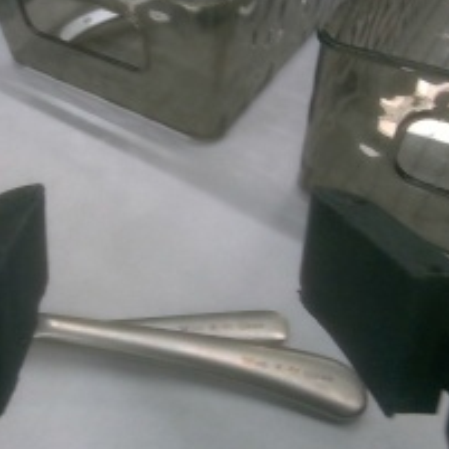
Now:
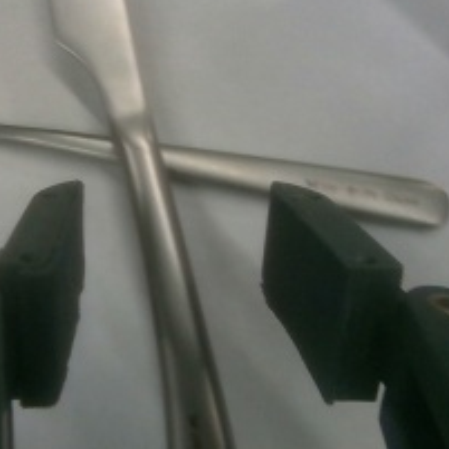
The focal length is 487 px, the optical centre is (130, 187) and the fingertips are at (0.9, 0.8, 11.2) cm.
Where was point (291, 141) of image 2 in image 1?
[169, 303]
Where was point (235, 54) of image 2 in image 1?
[120, 252]
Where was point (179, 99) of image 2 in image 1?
[83, 289]
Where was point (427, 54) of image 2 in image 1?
[249, 225]
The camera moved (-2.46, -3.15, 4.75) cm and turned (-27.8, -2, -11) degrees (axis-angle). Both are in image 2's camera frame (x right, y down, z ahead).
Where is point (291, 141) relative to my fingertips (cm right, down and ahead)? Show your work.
In image 1: (169, 303)
Lens distortion: small
Corrected for the turn = (169, 303) rotated by (27.8, 2, 11) degrees = (187, 71)
Shift in x = 187 − 291 = -104 px
Pixels from centre = 187 − 130 = 57 px
Depth = (focal length × move right − pixels from centre × move ahead) / shift = (487 × (-2.46) − 57 × 4.75) / (-104) = (-1198.02 − 270.75) / (-104) = -1468.77 / (-104) = 14.1 cm
Right of the camera = (x − centre x) × depth / focal length = (291 − 130) × 14.1 / 487 = 4.7 cm
Down from the camera = (y − centre y) × depth / focal length = (141 − 187) × 14.1 / 487 = -1.3 cm
Offset = (right, down, depth) − fingertips = (4.7, -1.3, 14.1) − (0.9, 0.8, 11.2) = (3.8, -2.1, 2.9) cm
Would the fingertips close on that exact spot? no
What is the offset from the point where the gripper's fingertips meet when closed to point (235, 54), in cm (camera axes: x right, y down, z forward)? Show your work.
In image 1: (120, 252)
Lens distortion: small
Corrected for the turn = (120, 252) rotated by (27.8, 2, 11) degrees = (148, 8)
Shift in x = 148 − 235 = -87 px
Pixels from centre = 148 − 130 = 18 px
Depth = (focal length × move right − pixels from centre × move ahead) / shift = (487 × (-2.46) − 18 × 4.75) / (-87) = (-1198.02 − 85.5) / (-87) = -1283.52 / (-87) = 14.8 cm
Right of the camera = (x − centre x) × depth / focal length = (235 − 130) × 14.8 / 487 = 3.2 cm
Down from the camera = (y − centre y) × depth / focal length = (54 − 187) × 14.8 / 487 = -4.0 cm
Offset = (right, down, depth) − fingertips = (3.2, -4.0, 14.8) − (0.9, 0.8, 11.2) = (2.3, -4.8, 3.6) cm
Would the fingertips close on that exact spot? no
